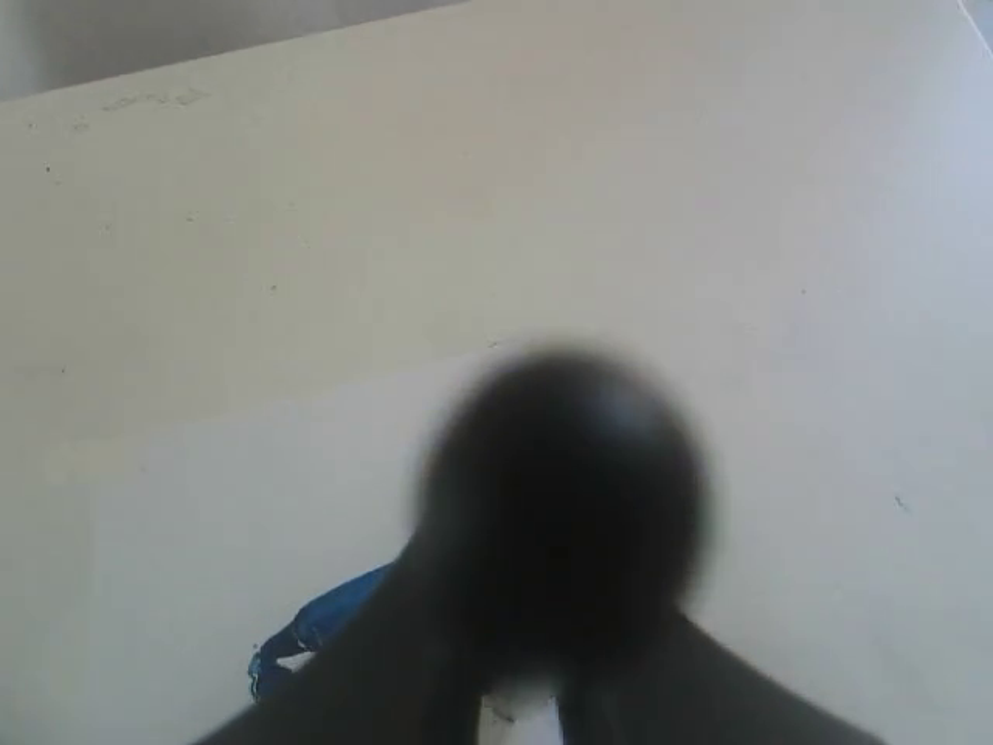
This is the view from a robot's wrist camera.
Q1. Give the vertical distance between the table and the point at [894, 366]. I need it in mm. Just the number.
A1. 0

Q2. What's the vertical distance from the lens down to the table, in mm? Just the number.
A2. 313

